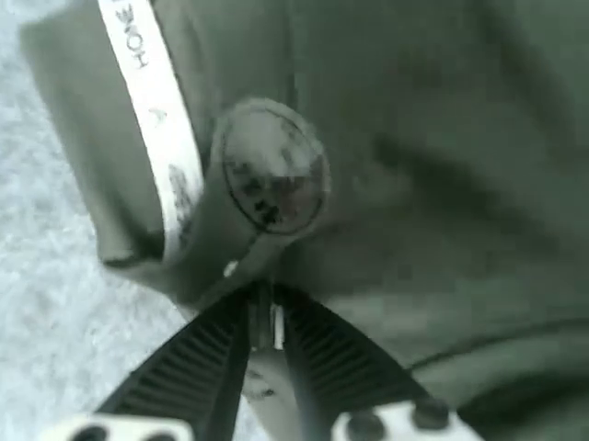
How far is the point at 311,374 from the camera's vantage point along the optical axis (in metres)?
0.093

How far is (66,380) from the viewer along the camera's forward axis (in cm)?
14.1

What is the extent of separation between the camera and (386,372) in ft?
0.299

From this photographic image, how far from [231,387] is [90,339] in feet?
0.217

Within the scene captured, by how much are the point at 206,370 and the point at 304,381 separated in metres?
0.022

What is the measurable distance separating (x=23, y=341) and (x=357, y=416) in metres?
0.114

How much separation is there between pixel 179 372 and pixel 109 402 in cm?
1.5

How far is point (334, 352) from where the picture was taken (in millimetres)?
99

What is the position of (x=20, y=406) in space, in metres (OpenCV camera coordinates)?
(-0.090, 0.065, 0.142)

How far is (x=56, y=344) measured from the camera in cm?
13.8

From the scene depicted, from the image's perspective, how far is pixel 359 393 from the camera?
8.6cm

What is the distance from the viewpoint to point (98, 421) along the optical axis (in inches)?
2.91

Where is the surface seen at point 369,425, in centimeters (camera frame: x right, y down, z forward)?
(1.5, 3.7, 7.5)

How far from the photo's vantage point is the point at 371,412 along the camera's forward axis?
0.077 meters

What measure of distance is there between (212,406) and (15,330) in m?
0.088

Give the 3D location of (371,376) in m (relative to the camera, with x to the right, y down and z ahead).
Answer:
(0.018, 0.035, 0.091)

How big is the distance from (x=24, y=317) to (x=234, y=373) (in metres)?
0.078

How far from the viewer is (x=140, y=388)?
0.087 meters
